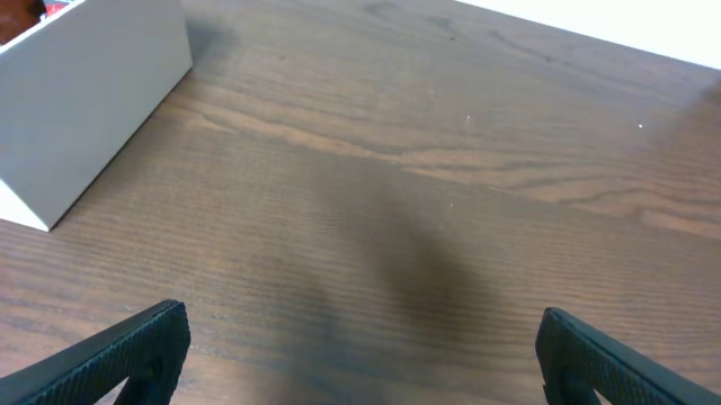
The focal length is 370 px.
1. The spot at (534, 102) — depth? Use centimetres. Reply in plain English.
Looking through the camera, the spot at (534, 102) is about 41cm away.
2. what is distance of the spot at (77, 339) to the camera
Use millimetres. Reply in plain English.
The camera is separated from the spot at (77, 339) by 192mm.
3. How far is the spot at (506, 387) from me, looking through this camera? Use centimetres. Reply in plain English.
Seen from the camera, the spot at (506, 387) lies at a depth of 22cm.
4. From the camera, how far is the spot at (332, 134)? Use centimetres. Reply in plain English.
The spot at (332, 134) has a depth from the camera of 32cm.
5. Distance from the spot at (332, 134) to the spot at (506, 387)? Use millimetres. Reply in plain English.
The spot at (506, 387) and the spot at (332, 134) are 226mm apart.
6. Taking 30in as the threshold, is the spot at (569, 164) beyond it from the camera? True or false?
False.
